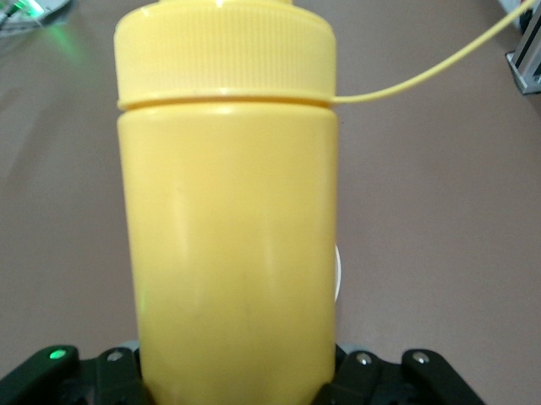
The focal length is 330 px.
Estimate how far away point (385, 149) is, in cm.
44.4
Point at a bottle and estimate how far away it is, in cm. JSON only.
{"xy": [228, 131], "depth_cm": 6.5}
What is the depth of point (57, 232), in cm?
47.7
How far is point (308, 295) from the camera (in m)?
0.08
